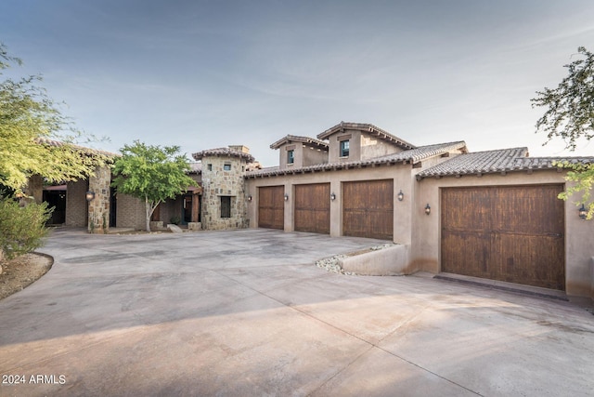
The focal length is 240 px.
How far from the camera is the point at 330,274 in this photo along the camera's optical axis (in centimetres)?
597

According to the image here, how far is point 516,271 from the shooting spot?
8781 millimetres

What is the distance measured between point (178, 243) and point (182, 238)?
1.55m

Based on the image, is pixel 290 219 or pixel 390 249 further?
pixel 290 219

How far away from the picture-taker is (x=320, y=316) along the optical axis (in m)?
3.61

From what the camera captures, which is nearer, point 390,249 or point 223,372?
point 223,372

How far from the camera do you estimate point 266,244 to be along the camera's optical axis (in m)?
10.2

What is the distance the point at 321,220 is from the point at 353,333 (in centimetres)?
1050

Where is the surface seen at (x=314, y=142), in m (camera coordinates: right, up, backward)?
(1.23, 3.99, -17.38)

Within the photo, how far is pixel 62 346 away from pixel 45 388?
766 mm

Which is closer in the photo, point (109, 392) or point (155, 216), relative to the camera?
point (109, 392)

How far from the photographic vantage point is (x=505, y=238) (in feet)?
29.5

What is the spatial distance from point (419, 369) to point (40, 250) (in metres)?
11.1

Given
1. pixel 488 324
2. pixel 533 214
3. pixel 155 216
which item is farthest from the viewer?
pixel 155 216

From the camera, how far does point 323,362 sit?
2.50 m

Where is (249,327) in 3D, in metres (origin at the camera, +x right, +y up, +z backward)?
(-0.63, -1.69, -3.18)

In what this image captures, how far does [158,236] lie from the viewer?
12477 mm

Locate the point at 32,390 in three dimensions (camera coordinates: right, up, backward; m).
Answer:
(-2.19, -1.59, -2.01)

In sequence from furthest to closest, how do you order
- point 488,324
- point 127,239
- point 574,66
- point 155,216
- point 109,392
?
point 155,216 > point 127,239 > point 574,66 > point 488,324 > point 109,392

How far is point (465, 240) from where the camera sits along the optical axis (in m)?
9.82

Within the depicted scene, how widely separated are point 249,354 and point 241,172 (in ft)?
50.4

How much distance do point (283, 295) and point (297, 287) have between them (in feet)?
1.71

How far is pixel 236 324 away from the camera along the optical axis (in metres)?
3.24
